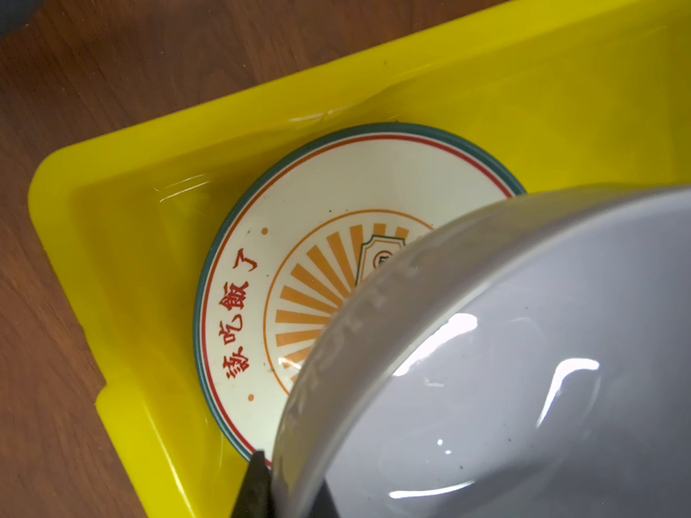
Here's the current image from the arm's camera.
Input: Give me the range from the camera to the printed plate at <254, 294>.
Output: Around 0.176 m.
Input: For this image, determine the depth of the spot at pixel <113, 462>.
Output: It's about 0.206 m away.
Input: Is it more than 0.23 m from the camera to the spot at pixel <499, 438>?
Output: No
